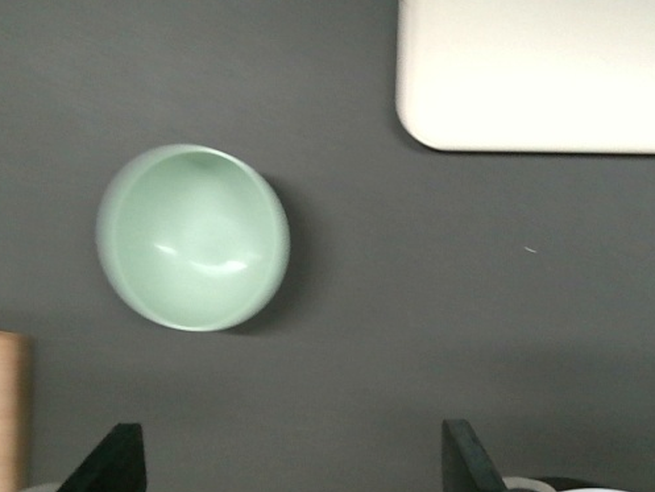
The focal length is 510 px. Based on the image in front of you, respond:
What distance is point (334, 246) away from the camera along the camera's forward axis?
0.42 meters

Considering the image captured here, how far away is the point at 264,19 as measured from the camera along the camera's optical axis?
0.41 meters

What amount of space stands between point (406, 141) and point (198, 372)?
0.26 metres

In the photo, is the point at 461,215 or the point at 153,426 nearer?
the point at 461,215

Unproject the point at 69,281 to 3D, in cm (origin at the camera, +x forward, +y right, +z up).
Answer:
(44.1, -22.5, -3.1)

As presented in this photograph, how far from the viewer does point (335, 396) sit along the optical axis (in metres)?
0.43

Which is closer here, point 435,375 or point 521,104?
point 521,104

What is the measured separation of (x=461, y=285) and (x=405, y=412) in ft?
0.38

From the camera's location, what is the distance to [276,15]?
1.345 feet

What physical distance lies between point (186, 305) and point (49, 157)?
178mm

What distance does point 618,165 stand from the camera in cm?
39.5

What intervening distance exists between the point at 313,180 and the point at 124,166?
160 mm

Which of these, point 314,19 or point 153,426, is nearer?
point 314,19

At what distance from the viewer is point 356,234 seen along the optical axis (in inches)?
16.34

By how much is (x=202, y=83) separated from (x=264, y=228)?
0.434 ft

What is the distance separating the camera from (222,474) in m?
0.44

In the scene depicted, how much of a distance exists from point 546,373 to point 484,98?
22.5cm

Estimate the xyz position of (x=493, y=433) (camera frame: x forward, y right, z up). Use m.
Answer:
(0.417, 0.138, -0.155)

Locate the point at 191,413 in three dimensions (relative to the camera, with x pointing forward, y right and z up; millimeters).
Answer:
(439, -118, -146)

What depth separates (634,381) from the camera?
1.328ft

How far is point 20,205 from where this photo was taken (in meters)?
0.44
